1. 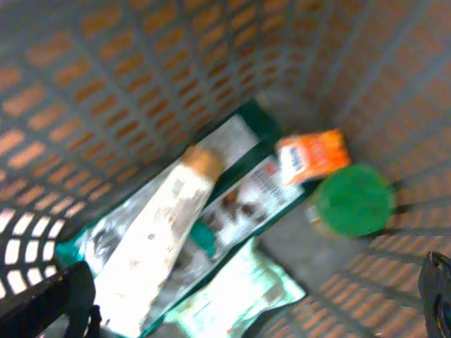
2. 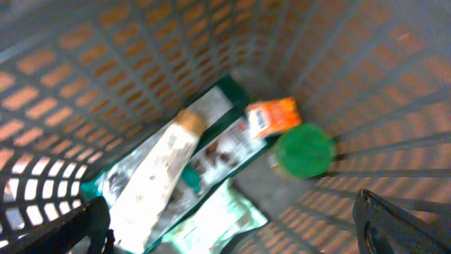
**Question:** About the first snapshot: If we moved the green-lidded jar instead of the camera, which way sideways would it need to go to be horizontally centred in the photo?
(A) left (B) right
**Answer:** (A) left

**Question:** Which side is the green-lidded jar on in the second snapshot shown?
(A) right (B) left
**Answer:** (A) right

